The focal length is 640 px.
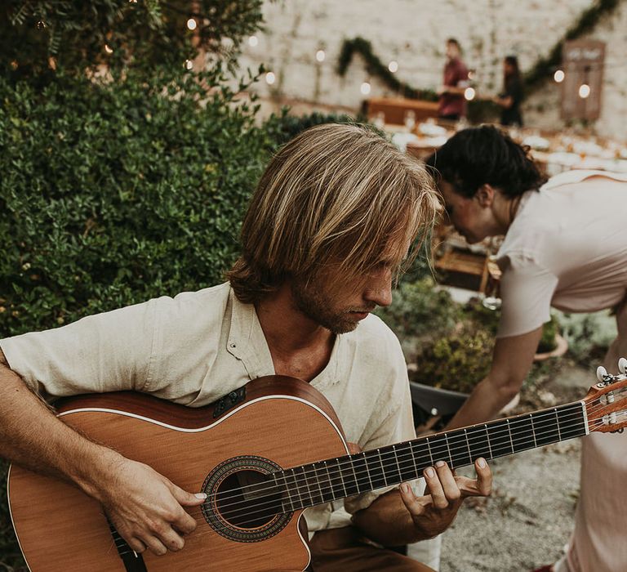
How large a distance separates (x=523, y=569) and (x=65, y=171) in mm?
3063

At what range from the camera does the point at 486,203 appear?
2750mm

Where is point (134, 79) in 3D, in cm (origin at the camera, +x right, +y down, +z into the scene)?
(-88, -102, 315)

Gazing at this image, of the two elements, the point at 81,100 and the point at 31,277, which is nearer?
the point at 31,277

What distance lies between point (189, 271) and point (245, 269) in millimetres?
770

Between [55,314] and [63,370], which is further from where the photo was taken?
[55,314]

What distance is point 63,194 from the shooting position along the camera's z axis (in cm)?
265

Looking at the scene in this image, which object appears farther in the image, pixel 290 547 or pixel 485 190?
pixel 485 190

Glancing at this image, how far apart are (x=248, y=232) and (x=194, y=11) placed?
2.82 m

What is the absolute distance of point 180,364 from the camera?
6.08 feet

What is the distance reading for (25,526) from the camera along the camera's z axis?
68.9 inches

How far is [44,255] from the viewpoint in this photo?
2.46m

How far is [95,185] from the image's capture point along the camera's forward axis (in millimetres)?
2631

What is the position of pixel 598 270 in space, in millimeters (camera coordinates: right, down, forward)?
(1119, -63, 2510)

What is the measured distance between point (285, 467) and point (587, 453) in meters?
1.53

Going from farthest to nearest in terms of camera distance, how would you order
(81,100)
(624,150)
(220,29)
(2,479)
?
(624,150) > (220,29) > (81,100) > (2,479)

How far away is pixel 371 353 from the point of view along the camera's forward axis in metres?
2.04

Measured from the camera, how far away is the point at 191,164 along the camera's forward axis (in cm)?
287

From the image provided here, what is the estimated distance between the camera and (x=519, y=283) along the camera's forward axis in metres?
2.49

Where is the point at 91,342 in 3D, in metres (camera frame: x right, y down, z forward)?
(-0.61, 0.16, 1.75)

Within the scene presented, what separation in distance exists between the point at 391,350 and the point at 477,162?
1.04 m

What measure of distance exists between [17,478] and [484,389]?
175cm

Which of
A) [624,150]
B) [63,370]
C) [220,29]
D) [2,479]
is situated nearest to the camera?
[63,370]
